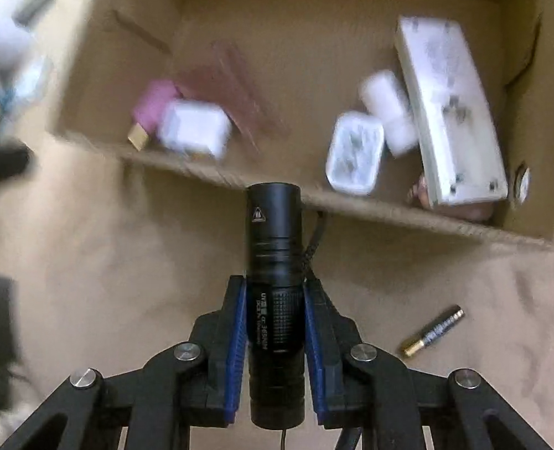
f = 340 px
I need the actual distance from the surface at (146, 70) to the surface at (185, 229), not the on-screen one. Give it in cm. Approx. 15.0 cm.
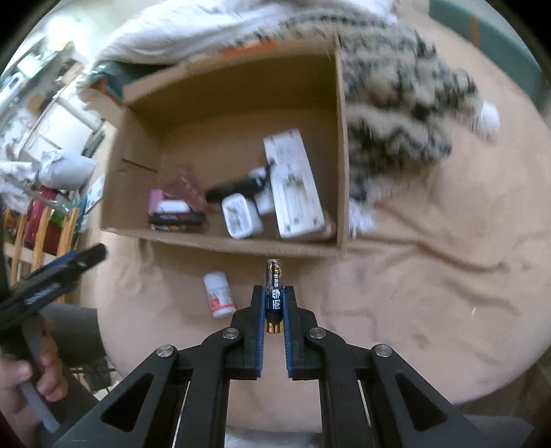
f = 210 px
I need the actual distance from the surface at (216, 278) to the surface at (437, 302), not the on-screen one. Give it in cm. Approx. 25.5 cm.
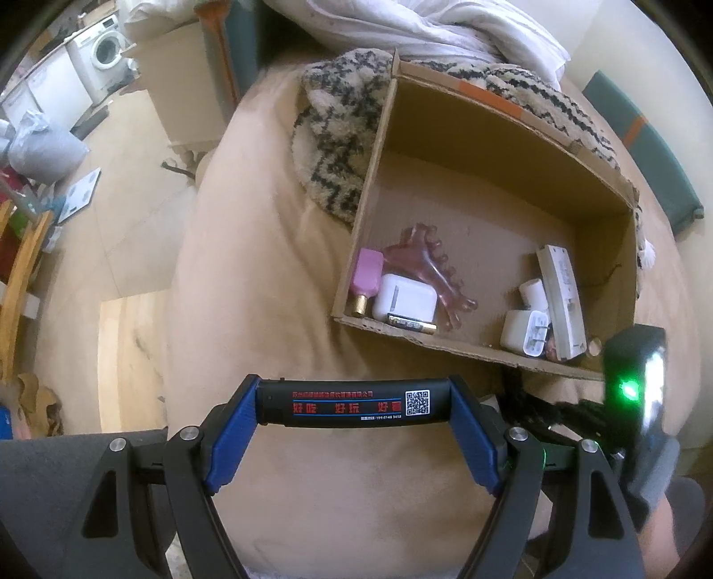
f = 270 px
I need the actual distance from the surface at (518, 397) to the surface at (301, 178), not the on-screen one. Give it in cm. Approx. 30.7 cm.
